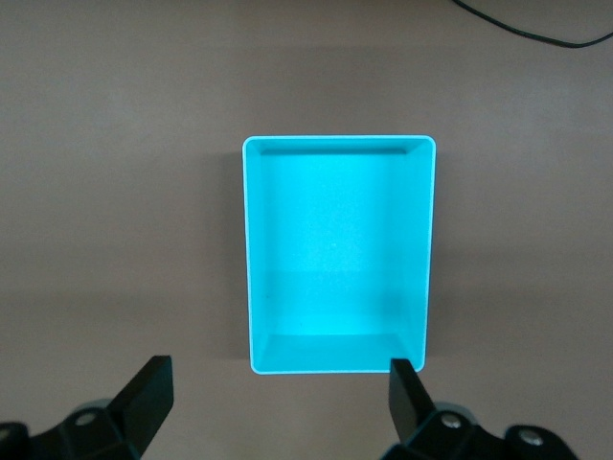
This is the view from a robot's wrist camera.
Would a 22 cm advance of the TCP along its approach vector fall short of the bin near x=337, y=163? True or false?
Answer:
true
What translation, sideways and vertical only, points the jaws at the bin near x=337, y=163? Measure in cm.
Answer:
The sideways and vertical offset from the gripper's axis to the bin near x=337, y=163 is 5.8 cm right and 11.5 cm up.
